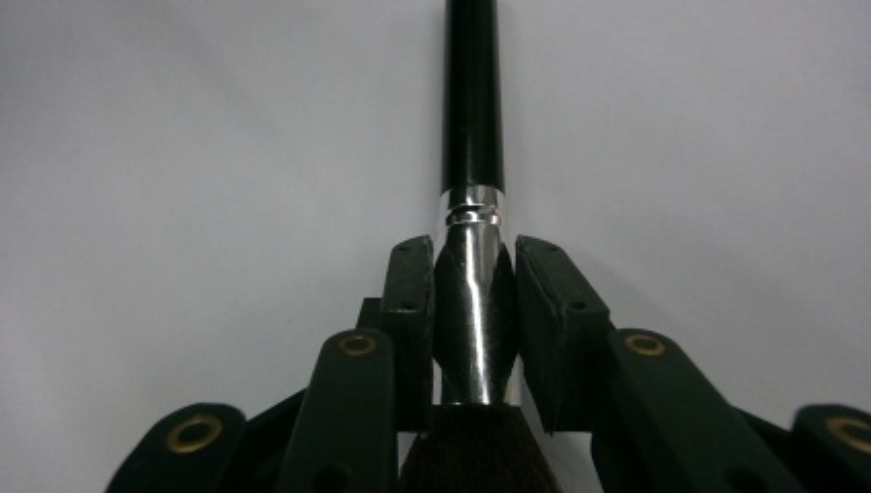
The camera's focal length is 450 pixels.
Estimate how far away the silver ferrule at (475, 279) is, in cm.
8.9
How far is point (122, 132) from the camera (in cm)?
14.0
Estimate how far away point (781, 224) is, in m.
0.12
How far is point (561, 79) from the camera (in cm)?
14.1
